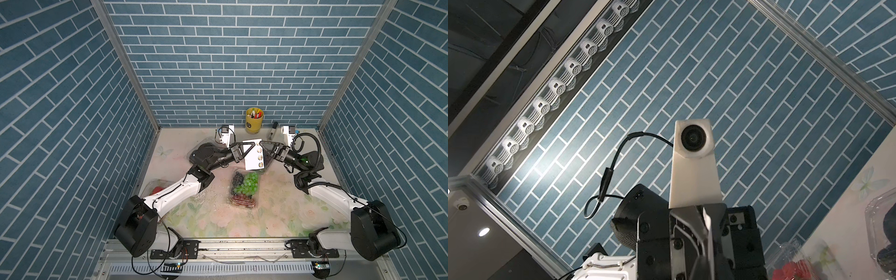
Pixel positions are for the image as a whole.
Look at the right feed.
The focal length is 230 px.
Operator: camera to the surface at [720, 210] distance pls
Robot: 18.9 centimeters.
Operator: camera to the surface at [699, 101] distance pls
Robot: 74.9 centimeters.
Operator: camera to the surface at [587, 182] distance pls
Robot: 80.5 centimeters.
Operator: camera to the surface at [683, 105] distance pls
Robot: 75.7 centimeters.
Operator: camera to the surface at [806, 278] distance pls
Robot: 47.5 centimeters.
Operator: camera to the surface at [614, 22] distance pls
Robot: 77.5 centimeters.
